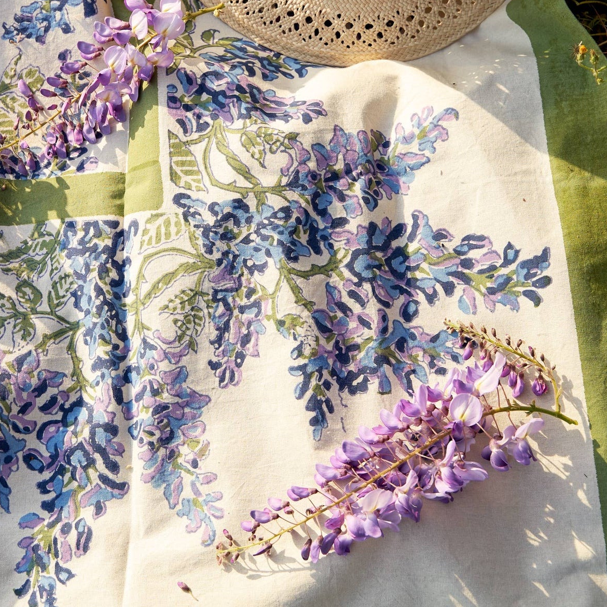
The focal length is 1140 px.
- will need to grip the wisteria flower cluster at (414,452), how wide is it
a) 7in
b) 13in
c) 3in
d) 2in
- c)
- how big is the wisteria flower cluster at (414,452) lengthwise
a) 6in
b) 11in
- b)
